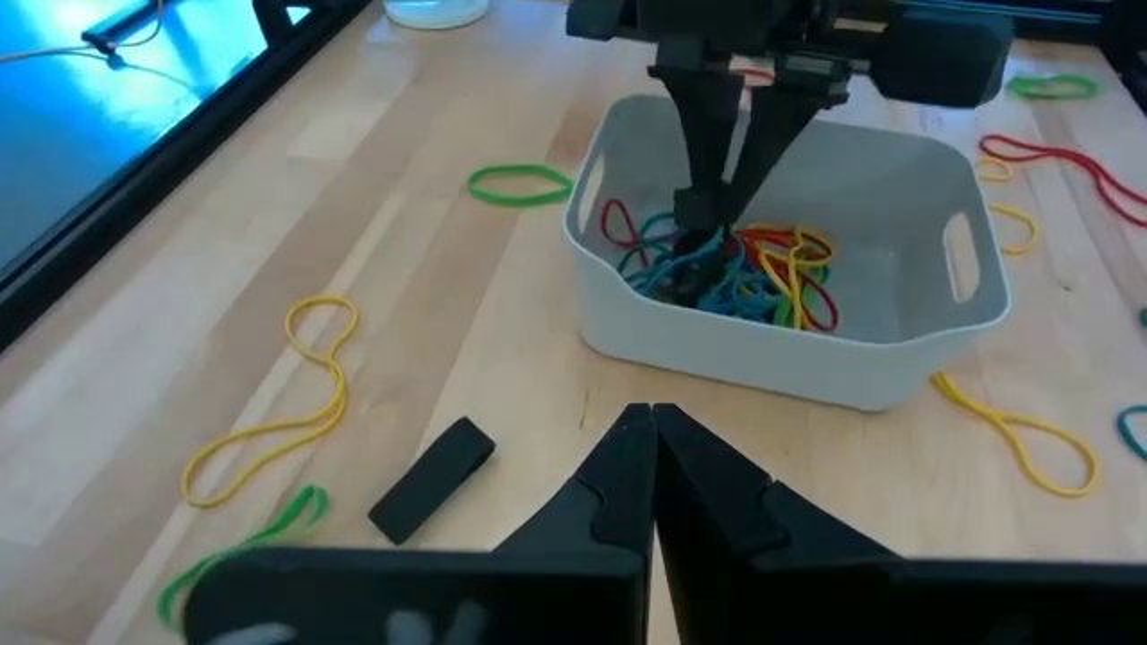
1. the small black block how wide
0.8 inches
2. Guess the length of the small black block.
2.3 inches
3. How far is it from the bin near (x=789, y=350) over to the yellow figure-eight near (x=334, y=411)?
8.8 inches
